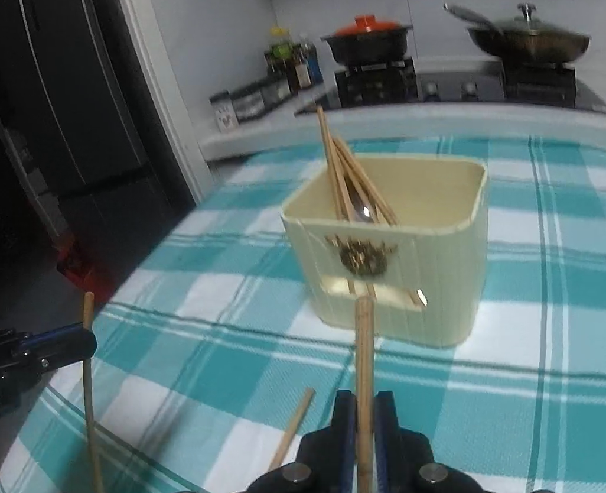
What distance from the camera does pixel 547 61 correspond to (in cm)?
61.9

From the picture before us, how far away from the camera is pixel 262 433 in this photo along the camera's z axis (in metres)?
0.28

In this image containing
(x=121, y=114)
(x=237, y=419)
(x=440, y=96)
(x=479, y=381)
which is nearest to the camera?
(x=479, y=381)

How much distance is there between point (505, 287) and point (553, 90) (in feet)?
2.16

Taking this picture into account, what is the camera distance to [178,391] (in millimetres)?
340

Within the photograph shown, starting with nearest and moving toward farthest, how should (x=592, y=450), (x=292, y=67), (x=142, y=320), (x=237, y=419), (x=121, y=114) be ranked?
1. (x=592, y=450)
2. (x=237, y=419)
3. (x=142, y=320)
4. (x=121, y=114)
5. (x=292, y=67)

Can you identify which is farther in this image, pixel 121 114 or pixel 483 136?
pixel 121 114

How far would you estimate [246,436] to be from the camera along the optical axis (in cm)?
27.7

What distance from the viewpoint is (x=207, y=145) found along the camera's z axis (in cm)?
91.5

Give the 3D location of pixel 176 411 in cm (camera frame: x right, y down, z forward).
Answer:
(-13.1, 15.6, 31.8)

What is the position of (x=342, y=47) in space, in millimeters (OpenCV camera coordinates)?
(83, -532, 859)

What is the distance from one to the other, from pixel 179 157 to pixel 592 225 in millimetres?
892

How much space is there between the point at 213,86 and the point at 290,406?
3.032ft

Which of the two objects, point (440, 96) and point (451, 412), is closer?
point (451, 412)

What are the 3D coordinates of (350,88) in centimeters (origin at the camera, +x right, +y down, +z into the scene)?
(11.0, -42.2, 89.7)

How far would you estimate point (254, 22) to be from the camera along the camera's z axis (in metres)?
1.06

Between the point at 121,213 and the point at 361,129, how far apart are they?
0.90 metres

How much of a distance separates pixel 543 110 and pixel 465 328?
0.56m

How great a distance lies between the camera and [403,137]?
0.69 m

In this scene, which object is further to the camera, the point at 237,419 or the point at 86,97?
the point at 86,97

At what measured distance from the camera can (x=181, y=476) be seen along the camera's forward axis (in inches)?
10.15

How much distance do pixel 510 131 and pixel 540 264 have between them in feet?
1.20

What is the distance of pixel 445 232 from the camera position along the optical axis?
0.22 m
